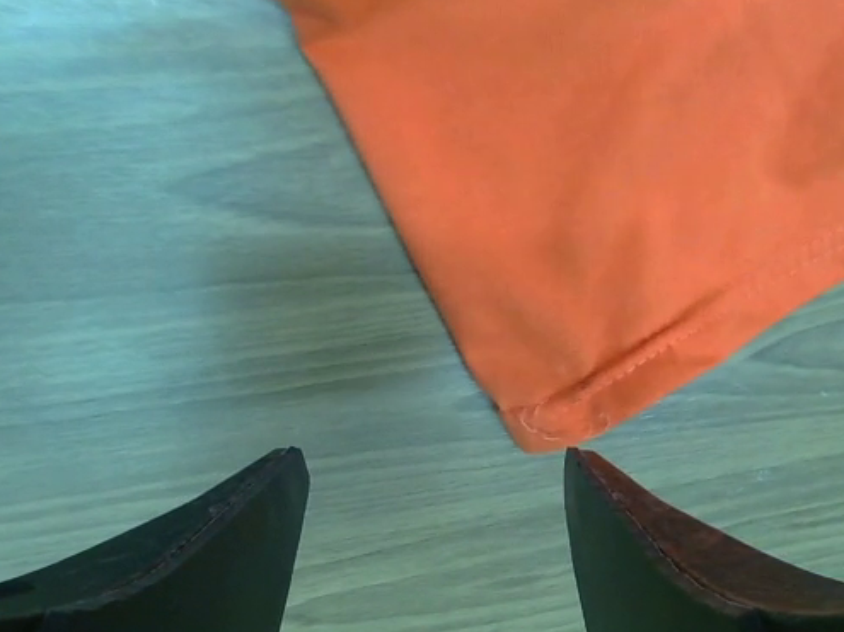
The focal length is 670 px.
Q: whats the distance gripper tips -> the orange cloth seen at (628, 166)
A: 0.10 meters
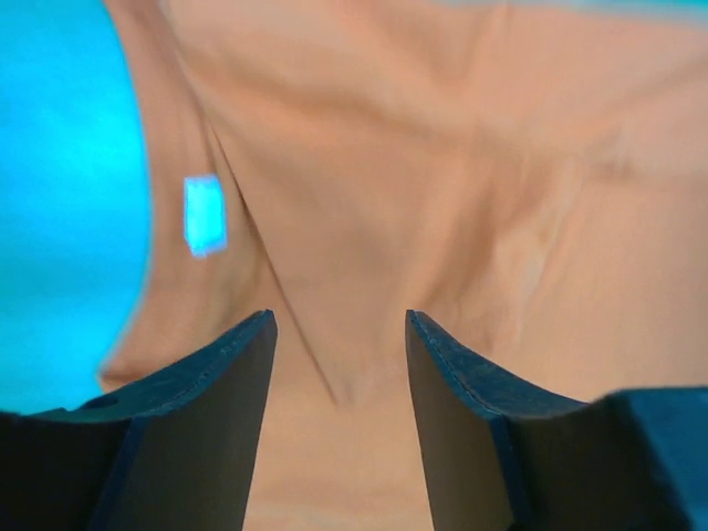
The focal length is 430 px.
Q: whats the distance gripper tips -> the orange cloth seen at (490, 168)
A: 0.14 meters
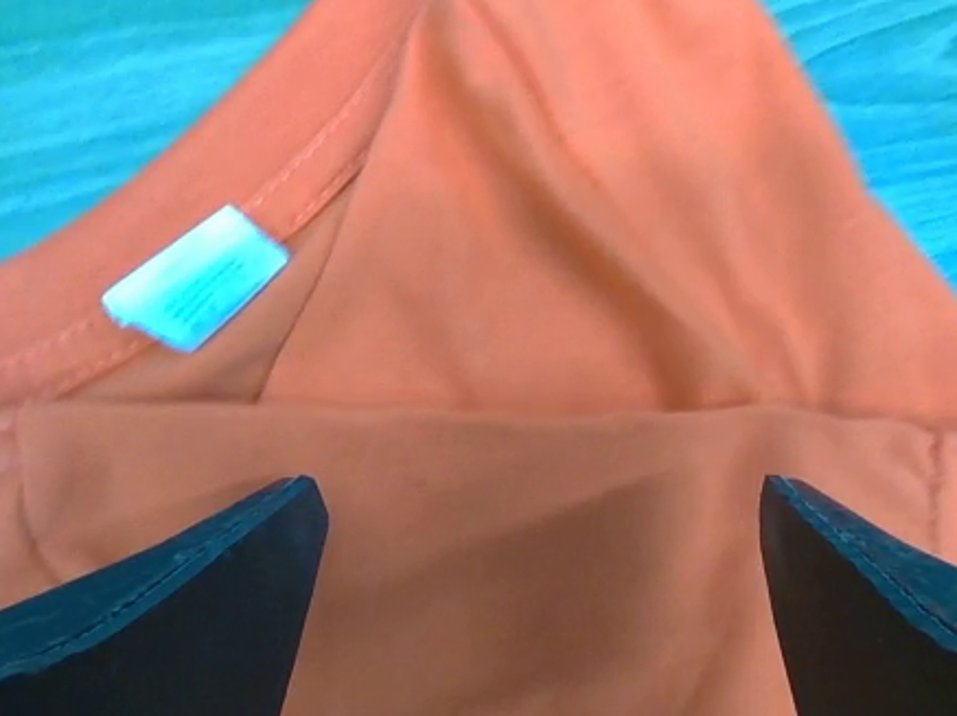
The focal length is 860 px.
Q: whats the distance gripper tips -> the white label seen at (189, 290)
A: 0.08 meters
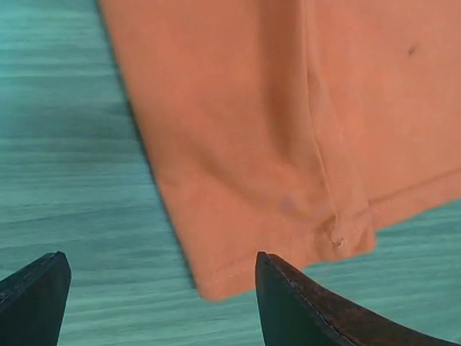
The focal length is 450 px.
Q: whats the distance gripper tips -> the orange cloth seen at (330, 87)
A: 0.11 meters
